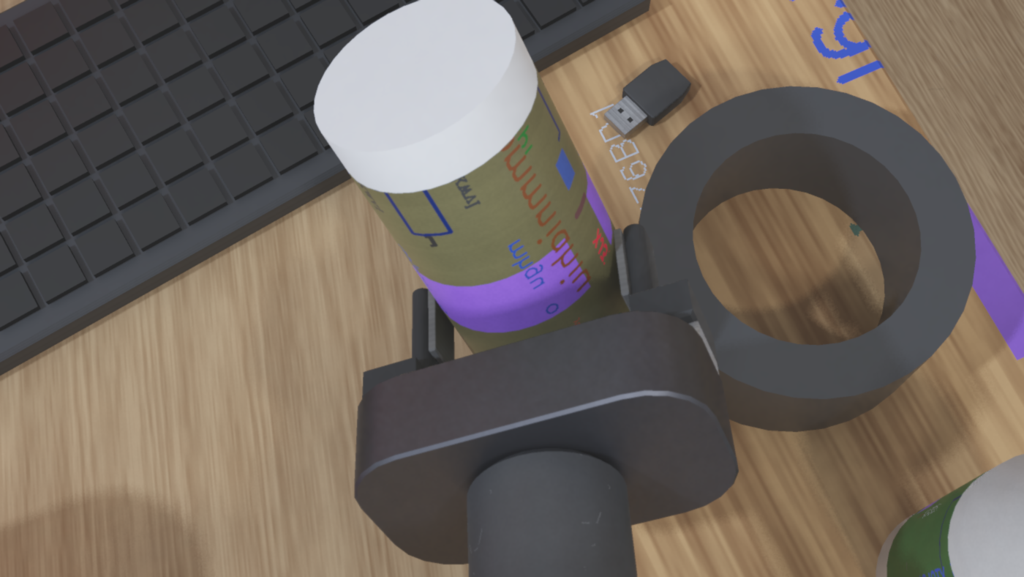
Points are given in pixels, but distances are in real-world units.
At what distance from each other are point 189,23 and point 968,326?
0.32 metres

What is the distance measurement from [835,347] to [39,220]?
286 mm

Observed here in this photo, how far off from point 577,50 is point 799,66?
3.43 inches

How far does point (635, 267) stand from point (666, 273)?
75mm

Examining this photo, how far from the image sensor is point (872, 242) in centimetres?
48.3

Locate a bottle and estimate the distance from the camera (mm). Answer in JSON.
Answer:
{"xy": [472, 170], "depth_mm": 315}

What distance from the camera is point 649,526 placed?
0.45 metres

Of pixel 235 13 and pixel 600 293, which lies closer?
pixel 600 293

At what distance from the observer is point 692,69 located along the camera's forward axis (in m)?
0.51

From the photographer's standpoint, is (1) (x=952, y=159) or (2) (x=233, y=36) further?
(1) (x=952, y=159)

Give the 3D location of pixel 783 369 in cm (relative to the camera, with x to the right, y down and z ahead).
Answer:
(8.8, 2.6, 42.0)

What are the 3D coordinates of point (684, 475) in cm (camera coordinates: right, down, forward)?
(4.4, 4.8, 33.2)

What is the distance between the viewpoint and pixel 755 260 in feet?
1.58

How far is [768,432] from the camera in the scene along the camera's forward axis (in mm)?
462

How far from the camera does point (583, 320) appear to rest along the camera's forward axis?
1.193ft

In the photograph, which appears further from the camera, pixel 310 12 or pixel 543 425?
pixel 310 12

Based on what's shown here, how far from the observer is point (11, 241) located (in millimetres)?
475

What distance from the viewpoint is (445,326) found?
382mm

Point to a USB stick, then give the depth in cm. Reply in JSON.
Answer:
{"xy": [648, 98], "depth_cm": 49.7}
